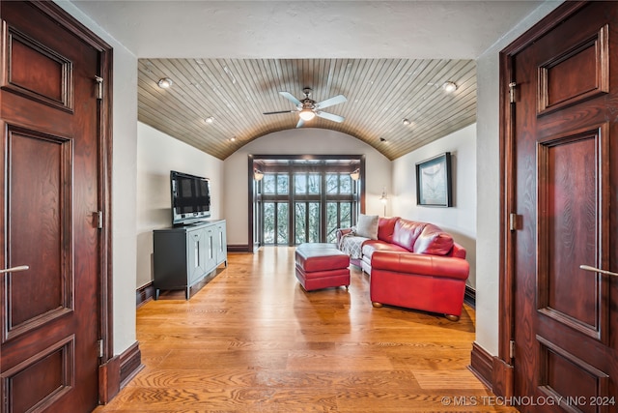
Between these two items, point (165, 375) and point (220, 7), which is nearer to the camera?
point (220, 7)

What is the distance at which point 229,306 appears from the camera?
120 inches

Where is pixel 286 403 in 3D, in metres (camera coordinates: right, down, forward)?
(-0.14, 1.25, 1.57)

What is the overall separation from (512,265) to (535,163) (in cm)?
62

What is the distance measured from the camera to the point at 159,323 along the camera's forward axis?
2615mm

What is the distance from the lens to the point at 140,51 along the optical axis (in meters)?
1.76

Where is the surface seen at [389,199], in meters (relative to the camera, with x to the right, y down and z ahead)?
(2.06, -0.17, 6.30)

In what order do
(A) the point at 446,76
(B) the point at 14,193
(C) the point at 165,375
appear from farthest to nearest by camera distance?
(A) the point at 446,76, (C) the point at 165,375, (B) the point at 14,193

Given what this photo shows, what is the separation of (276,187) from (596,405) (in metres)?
7.16

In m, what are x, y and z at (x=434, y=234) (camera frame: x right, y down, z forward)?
(1.53, 0.34, 3.01)

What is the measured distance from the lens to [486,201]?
68.0 inches

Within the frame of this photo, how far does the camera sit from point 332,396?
64.0 inches

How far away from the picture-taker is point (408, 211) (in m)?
5.32

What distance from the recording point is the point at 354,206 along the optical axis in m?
7.65

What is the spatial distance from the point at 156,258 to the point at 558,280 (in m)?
3.91

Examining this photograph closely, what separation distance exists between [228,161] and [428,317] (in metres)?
5.41

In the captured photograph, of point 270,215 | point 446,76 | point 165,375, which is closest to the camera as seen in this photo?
point 165,375

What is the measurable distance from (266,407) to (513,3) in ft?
8.90

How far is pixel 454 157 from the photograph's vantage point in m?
3.70

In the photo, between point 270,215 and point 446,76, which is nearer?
point 446,76

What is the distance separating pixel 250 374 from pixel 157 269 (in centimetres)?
220

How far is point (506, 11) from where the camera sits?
4.50ft

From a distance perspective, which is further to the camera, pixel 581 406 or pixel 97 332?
pixel 97 332
